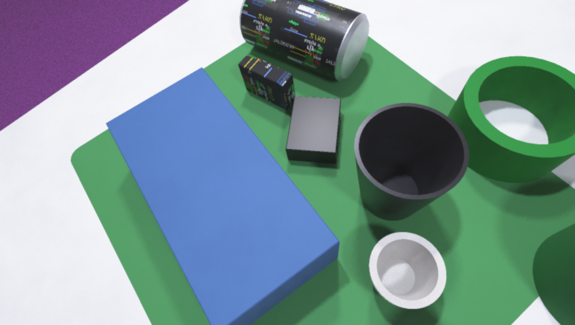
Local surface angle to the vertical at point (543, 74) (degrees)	0 degrees
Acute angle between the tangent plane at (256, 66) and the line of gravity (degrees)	90 degrees
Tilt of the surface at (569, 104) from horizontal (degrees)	90 degrees
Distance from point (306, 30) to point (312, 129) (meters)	0.09 meters
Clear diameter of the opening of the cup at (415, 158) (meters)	0.07 meters
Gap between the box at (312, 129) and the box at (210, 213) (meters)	0.02 meters
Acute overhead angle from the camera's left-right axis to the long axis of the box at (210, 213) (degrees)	55 degrees
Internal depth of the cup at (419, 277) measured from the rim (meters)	0.04 meters
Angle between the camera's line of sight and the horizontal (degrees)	63 degrees
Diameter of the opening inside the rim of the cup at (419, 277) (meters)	0.04 meters
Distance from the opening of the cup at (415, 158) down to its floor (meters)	0.08 meters
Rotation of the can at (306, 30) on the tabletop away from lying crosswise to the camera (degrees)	33 degrees
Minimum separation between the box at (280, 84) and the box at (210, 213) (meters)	0.03 meters
